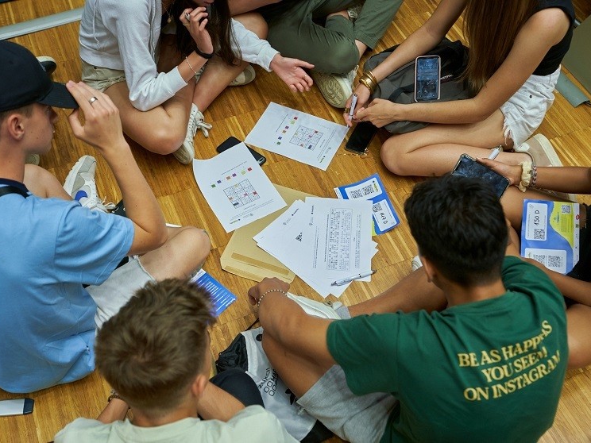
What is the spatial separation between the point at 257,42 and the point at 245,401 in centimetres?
159

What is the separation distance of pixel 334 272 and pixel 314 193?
1.33ft

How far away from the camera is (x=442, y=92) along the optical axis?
8.18ft

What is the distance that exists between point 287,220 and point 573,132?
4.69ft

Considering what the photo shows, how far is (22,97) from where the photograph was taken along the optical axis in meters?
1.48

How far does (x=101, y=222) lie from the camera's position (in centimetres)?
155

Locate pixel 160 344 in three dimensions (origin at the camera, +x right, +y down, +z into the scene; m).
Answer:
(-0.28, 0.25, 1.19)

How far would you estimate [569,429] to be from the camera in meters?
1.97

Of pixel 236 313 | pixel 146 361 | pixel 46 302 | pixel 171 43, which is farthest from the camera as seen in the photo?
pixel 171 43

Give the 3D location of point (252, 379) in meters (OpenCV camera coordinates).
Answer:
(-0.13, 0.49, 1.80)

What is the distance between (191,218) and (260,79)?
2.88 ft

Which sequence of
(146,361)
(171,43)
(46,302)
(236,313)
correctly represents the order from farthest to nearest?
(171,43) → (236,313) → (46,302) → (146,361)

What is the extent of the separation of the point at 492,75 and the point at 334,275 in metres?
1.00

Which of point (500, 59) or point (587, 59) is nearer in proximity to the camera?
point (500, 59)

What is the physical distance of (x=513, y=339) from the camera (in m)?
1.29

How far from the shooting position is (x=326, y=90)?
279 centimetres

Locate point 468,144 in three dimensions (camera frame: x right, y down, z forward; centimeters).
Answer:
(73, -33, 249)

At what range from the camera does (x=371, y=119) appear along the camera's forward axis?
249 centimetres

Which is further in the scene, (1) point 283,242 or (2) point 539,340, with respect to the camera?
(1) point 283,242

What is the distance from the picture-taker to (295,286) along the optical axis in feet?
7.33

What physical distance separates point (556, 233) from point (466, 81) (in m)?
0.73

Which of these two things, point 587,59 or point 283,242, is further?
point 587,59

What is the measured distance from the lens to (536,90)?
7.79 ft
